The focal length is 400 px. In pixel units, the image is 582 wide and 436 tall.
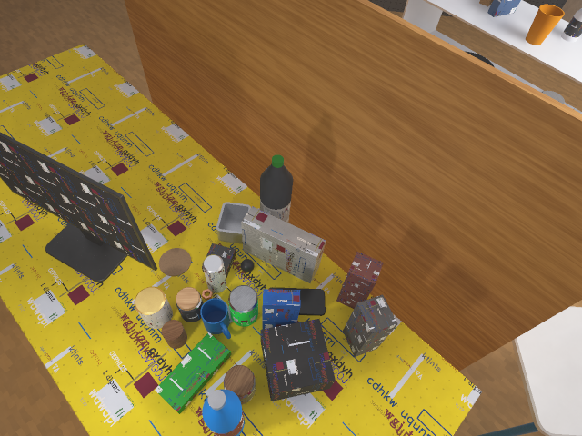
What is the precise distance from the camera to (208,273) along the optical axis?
1.004 m

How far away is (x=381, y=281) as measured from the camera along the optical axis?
4.964 ft

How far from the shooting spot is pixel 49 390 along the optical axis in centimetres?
161.4

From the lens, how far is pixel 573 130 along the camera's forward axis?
0.723 meters

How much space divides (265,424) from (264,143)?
100.6cm

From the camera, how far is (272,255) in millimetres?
1120

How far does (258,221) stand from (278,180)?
128 millimetres

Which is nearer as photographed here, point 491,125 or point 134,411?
point 491,125

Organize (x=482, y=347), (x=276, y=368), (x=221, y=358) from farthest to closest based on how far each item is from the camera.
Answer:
(x=482, y=347), (x=221, y=358), (x=276, y=368)

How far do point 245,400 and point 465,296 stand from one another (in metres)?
0.728

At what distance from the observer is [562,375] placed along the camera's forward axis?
1326mm

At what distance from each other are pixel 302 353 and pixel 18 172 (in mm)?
818

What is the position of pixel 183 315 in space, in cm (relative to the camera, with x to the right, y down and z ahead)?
(-27.7, 25.1, 101.6)

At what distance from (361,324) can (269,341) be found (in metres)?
0.221

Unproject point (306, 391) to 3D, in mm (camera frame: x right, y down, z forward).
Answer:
(38, 413, 942)

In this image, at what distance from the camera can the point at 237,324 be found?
1.049 meters

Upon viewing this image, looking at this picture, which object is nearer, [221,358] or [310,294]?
[221,358]

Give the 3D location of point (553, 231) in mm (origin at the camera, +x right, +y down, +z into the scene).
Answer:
(577, 29, 868)

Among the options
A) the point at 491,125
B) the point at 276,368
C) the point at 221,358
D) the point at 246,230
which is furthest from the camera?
the point at 246,230

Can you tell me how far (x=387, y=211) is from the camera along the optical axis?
1.244m

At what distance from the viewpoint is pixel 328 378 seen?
0.906 m

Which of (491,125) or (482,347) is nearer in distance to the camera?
(491,125)

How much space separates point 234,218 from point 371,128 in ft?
1.633
